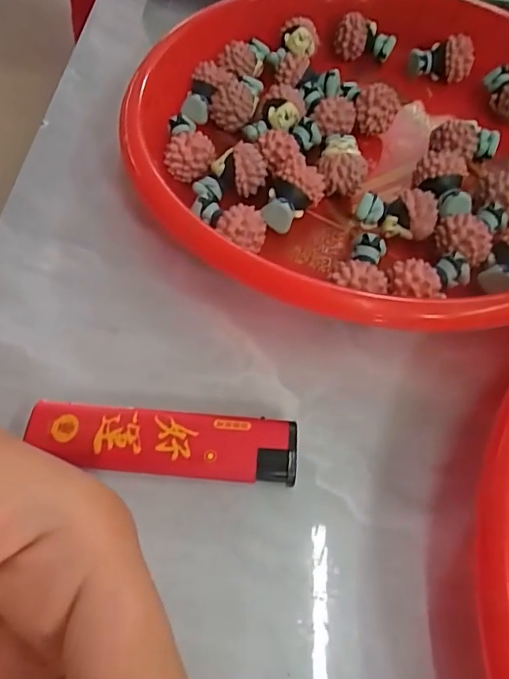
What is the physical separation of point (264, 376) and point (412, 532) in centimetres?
6.4

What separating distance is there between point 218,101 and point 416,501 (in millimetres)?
172

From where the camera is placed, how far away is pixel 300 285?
0.494ft

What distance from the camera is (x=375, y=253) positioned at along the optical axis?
17.2 cm

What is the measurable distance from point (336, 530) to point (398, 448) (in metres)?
0.03

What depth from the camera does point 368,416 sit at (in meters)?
0.16

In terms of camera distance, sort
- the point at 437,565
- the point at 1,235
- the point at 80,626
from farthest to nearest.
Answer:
the point at 1,235 > the point at 437,565 > the point at 80,626

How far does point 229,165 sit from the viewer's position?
18.8cm

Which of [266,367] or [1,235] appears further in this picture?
[1,235]

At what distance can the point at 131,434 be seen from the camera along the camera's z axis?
14.3 cm

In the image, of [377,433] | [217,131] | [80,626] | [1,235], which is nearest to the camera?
[80,626]

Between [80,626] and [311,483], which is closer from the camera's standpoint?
[80,626]

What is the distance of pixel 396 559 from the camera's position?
0.14 m

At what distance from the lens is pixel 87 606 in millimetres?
86

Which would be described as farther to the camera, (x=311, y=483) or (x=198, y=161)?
(x=198, y=161)

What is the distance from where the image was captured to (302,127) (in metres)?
0.20

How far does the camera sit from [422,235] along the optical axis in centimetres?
18.3

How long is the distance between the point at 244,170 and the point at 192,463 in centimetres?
10.9

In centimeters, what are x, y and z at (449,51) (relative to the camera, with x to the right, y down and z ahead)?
(9.2, -13.5, 23.5)

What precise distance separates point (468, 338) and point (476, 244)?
3.3 cm

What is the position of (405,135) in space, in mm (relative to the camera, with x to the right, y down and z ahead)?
(68, -92, 224)

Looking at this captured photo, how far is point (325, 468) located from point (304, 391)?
2.6 centimetres

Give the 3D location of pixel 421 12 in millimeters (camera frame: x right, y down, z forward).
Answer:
(81, -159, 243)
